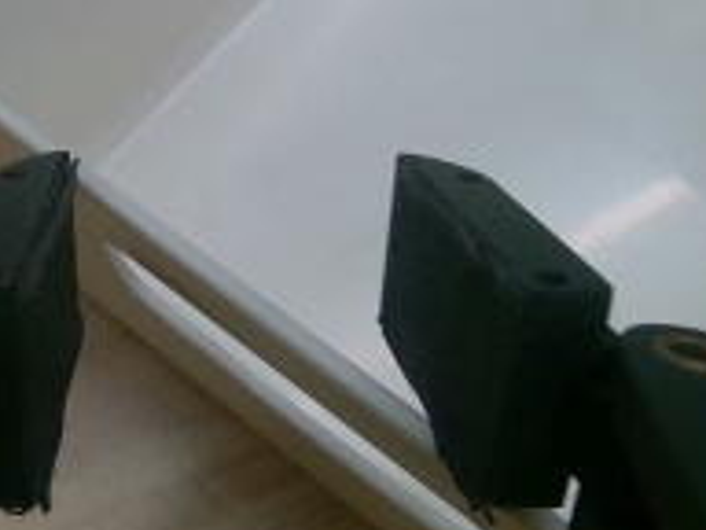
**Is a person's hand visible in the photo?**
No, there is no person's hand in view.

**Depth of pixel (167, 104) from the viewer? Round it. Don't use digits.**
twenty-two centimetres

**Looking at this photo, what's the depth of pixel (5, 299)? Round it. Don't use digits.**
seven centimetres

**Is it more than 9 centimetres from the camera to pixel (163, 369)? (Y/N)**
Y

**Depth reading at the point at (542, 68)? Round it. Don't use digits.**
twenty-three centimetres

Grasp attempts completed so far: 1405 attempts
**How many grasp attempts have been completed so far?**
1405 attempts

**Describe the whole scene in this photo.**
Two dark gripper fingers reach into a close-up view of a smooth, glossy white object with a raised edge. The white object rests on a light brown surface that looks like wood. The picture is slightly blurry, and a streak of light reflects off the white surface at the right.

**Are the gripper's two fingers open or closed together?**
The gripper's fingers are open, with a wide gap between them.

